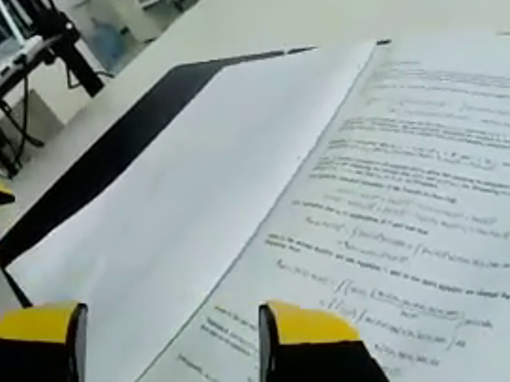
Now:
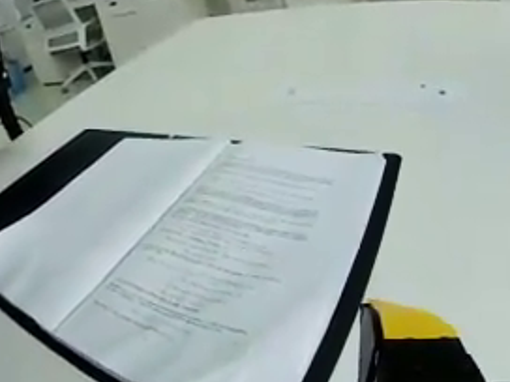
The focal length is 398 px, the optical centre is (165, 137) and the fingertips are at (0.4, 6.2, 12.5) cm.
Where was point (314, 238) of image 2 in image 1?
out of view
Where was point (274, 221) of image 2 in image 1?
[492, 165]
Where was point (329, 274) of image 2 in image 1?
out of view
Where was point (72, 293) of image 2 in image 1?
[170, 309]
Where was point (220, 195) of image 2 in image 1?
[386, 128]
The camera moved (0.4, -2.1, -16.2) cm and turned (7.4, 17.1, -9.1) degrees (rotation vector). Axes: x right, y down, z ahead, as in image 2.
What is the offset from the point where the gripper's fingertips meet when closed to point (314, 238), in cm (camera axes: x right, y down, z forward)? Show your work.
Match in image 1: out of view, so can't triangulate
Depth by eye ≈ 29.9 cm
Right of the camera ≈ 12.0 cm
Down from the camera ≈ 8.2 cm
From the fingertips = (right, down, depth) - fingertips = (12.0, 8.2, 29.9) - (0.4, 6.2, 12.5) = (11.6, 2.0, 17.4) cm
Between the fingers? no
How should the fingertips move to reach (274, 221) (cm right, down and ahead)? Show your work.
Match in image 1: (492, 165)
Lens distortion: too large to triangulate
Depth by eye ≈ 33.2 cm
Right of the camera ≈ 9.5 cm
Down from the camera ≈ 7.3 cm
From the fingertips = (right, down, depth) - fingertips = (9.5, 7.3, 33.2) - (0.4, 6.2, 12.5) = (9.1, 1.1, 20.7) cm
Between the fingers? no
